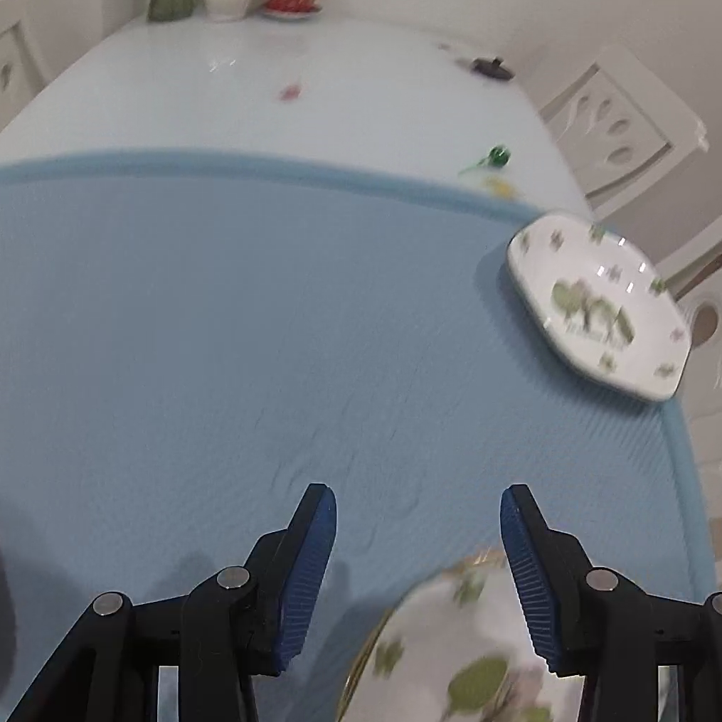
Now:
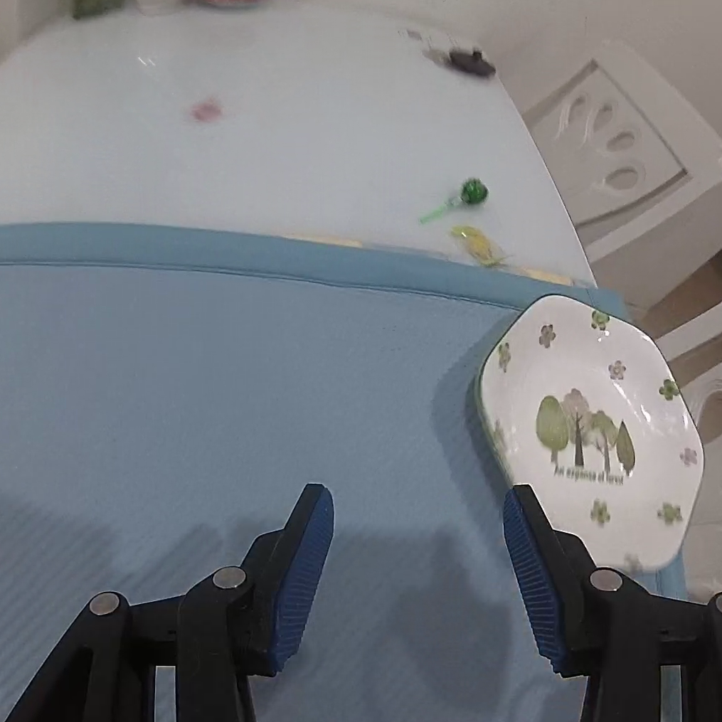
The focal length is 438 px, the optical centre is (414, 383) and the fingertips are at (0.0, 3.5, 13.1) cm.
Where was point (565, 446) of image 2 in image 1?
[576, 314]
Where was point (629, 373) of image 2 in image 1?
[625, 274]
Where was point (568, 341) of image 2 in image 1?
[573, 248]
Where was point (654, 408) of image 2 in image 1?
[646, 300]
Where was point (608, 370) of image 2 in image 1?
[608, 272]
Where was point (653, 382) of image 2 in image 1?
[644, 281]
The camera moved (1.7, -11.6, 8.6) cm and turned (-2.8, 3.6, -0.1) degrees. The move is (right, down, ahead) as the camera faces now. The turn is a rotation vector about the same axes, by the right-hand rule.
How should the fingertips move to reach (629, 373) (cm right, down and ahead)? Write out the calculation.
In image 1: (625, 274)
Lens distortion: too large to triangulate
Estimated depth ≈ 30.5 cm
Right of the camera ≈ 16.4 cm
Down from the camera ≈ -0.8 cm
Offset = (right, down, depth) - fingertips = (16.4, -0.8, 30.5) - (0.0, 3.5, 13.1) = (16.4, -4.3, 17.4) cm
Would closing now pinch that exact spot? no
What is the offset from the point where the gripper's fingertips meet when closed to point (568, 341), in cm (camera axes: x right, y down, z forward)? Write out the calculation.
In image 1: (573, 248)
Lens distortion: too large to triangulate
Estimated depth ≈ 29.5 cm
Right of the camera ≈ 10.9 cm
Down from the camera ≈ -2.9 cm
Offset = (right, down, depth) - fingertips = (10.9, -2.9, 29.5) - (0.0, 3.5, 13.1) = (10.9, -6.4, 16.4) cm
Would closing now pinch that exact spot? no
